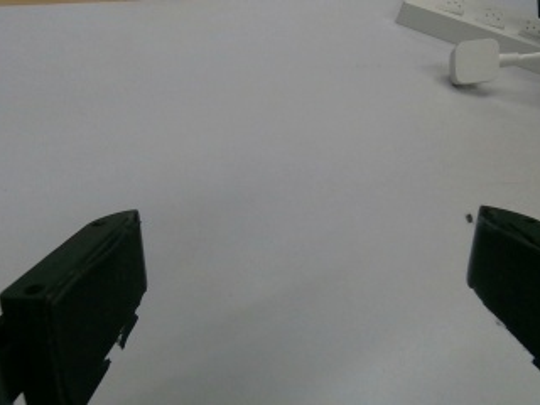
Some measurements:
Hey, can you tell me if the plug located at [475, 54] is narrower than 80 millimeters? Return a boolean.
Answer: True
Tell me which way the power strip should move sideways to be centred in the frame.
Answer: left
